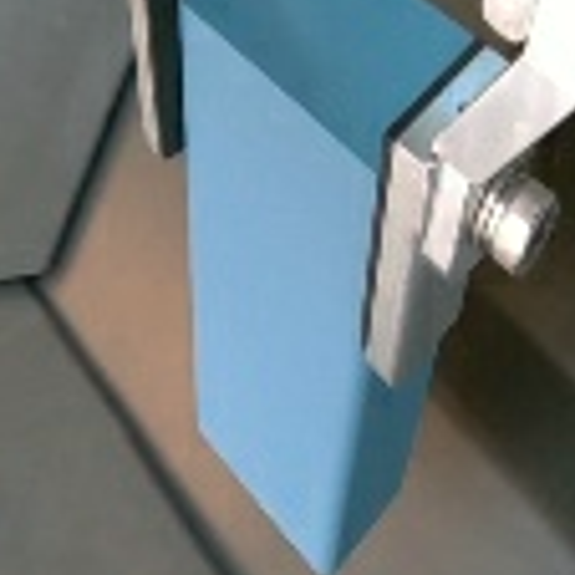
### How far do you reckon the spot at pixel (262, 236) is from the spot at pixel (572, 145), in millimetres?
Close to 181 mm.

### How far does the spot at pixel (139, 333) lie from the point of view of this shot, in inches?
The spot at pixel (139, 333) sits about 15.9 in away.

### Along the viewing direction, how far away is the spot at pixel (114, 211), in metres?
Its depth is about 0.417 m.

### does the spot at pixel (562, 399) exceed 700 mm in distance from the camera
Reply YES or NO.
NO

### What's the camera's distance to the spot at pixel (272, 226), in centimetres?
The spot at pixel (272, 226) sits about 14.3 cm away.

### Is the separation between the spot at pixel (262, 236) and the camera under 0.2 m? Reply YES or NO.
YES

